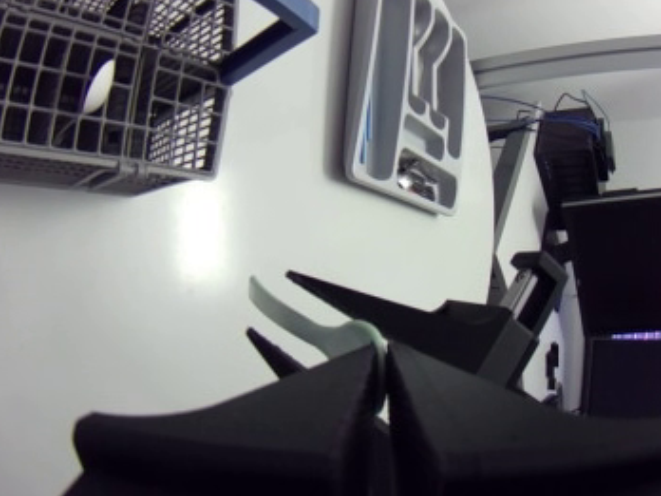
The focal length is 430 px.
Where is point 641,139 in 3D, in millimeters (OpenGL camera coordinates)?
(1516, 542, -1674)

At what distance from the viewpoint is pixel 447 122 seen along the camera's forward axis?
0.66 m

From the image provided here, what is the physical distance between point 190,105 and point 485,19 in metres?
1.06

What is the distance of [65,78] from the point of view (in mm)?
186

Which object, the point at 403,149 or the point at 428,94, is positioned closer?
the point at 403,149

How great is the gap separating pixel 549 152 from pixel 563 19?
1.426 ft

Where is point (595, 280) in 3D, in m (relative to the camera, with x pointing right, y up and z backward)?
(0.889, -0.113, -1.255)

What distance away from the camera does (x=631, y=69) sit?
69.0cm

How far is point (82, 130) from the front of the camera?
0.683ft

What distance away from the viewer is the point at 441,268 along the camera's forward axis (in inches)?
29.03

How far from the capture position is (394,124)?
567 millimetres

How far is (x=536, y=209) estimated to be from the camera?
4.111 ft

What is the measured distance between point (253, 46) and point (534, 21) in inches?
42.43

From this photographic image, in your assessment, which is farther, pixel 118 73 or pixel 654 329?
pixel 654 329

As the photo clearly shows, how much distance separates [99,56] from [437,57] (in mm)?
618

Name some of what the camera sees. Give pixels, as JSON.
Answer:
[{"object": "drawer organizer", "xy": [411, 88]}]

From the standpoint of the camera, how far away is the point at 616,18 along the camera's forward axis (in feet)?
2.82

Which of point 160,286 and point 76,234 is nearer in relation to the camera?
point 76,234
